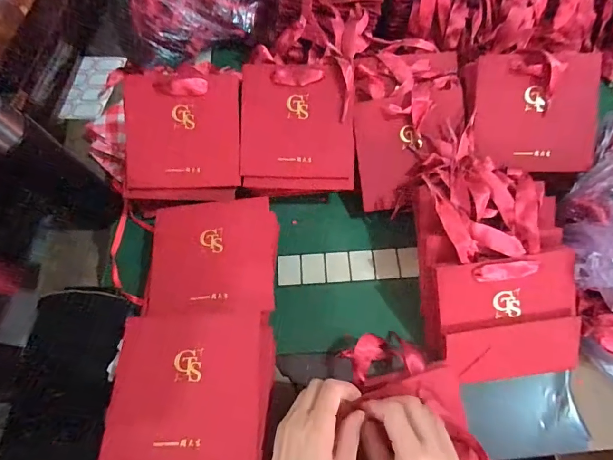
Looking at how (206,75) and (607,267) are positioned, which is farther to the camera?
(206,75)

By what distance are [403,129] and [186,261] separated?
31.1cm

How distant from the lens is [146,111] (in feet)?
1.49

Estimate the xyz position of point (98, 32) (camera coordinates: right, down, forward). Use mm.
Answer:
(-379, -360, 675)

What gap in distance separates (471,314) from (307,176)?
0.25m

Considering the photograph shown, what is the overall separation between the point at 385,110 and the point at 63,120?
1.675ft

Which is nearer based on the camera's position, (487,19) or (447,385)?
(447,385)

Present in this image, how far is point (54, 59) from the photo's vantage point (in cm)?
49.1

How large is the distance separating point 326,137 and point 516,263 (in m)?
0.26

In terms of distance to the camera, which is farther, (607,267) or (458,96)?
(458,96)

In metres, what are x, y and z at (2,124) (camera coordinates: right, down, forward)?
(-0.281, -0.098, 0.342)

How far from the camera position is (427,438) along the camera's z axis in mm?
318

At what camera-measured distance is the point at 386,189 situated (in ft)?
1.58

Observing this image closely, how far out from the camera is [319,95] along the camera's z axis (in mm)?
459

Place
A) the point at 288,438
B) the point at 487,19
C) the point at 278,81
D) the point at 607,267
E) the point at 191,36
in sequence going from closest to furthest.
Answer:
the point at 288,438, the point at 607,267, the point at 278,81, the point at 487,19, the point at 191,36

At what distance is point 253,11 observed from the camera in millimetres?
591

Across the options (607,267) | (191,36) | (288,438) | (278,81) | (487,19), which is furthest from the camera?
(191,36)

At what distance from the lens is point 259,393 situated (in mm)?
362

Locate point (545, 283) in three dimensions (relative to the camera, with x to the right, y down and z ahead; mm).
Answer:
(245, 55, 379)

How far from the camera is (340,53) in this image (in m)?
0.49

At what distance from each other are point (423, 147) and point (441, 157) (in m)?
0.03

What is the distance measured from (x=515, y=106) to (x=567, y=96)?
0.06 metres

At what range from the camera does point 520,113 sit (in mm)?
451
